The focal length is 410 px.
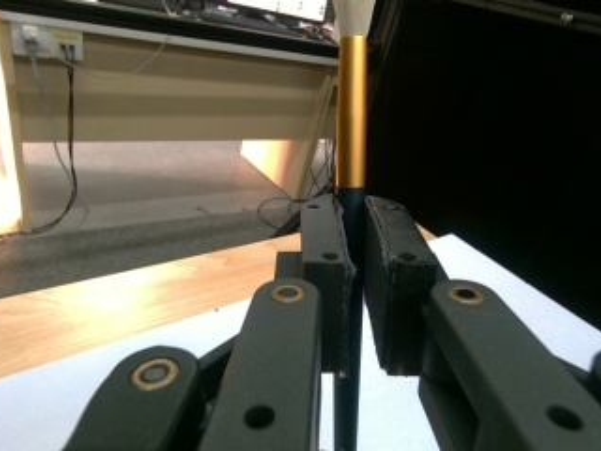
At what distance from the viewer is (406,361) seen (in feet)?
0.268

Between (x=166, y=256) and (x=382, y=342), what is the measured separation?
58.92 inches

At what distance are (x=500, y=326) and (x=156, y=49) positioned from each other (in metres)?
1.472

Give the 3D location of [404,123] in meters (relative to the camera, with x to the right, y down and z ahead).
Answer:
(0.369, -0.362, 1.433)

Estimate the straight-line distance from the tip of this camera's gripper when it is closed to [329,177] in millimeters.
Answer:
1892

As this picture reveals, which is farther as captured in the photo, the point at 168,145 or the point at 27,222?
the point at 168,145

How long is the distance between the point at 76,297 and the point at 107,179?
162.4cm

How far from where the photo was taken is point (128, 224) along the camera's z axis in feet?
5.221

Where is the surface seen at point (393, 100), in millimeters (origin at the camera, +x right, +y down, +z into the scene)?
(333, -447, 1449)

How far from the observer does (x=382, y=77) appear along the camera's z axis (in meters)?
1.415

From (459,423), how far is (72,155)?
156.6 centimetres

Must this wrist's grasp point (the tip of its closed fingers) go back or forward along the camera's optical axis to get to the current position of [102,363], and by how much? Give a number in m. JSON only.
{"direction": "forward", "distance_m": 0.187}

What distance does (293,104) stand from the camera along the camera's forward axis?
175.1 centimetres

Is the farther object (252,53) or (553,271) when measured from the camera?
(252,53)

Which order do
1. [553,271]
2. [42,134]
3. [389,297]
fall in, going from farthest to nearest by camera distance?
[42,134], [553,271], [389,297]

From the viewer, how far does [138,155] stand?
2.089 m

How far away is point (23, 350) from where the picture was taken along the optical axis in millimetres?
316

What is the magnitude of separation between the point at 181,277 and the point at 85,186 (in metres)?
1.555

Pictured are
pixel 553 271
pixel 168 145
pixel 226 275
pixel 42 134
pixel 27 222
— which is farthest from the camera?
pixel 168 145

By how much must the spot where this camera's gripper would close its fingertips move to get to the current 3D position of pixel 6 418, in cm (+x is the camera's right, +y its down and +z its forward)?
(-19.4, 11.2, 14.1)

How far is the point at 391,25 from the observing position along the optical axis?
1329mm

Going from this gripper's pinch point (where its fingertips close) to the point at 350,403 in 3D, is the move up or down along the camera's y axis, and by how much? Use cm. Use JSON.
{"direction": "down", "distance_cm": 3.6}

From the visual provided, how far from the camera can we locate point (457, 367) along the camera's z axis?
62 mm

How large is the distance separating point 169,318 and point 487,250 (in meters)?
1.154

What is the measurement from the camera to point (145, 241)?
1.529 metres

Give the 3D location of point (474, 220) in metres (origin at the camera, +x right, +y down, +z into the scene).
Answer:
(0.560, -0.015, 1.297)
